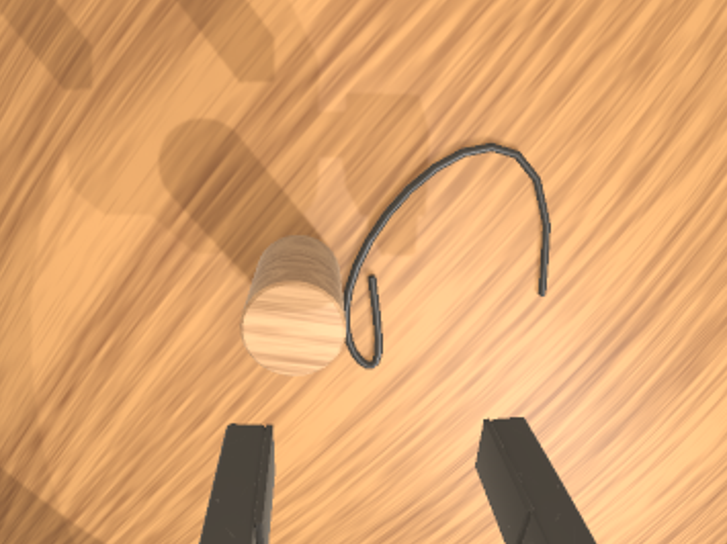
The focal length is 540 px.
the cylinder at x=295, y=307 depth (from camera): 199 mm
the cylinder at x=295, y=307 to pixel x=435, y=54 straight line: 130 mm
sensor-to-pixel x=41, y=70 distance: 215 mm
